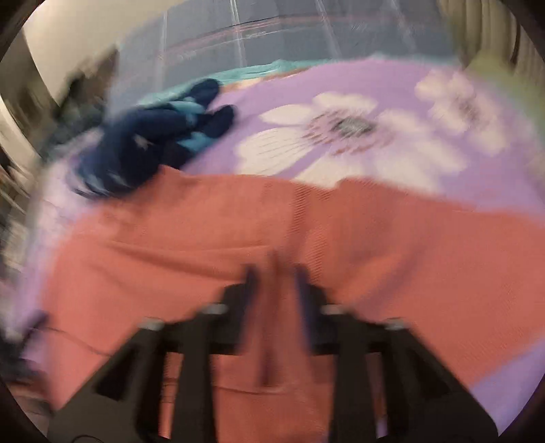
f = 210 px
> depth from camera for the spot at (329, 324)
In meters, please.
0.07
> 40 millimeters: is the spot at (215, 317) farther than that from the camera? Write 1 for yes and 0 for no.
1
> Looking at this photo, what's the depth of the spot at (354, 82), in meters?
0.28
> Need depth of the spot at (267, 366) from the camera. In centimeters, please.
9
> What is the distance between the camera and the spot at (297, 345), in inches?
4
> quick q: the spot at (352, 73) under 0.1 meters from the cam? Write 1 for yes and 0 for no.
0
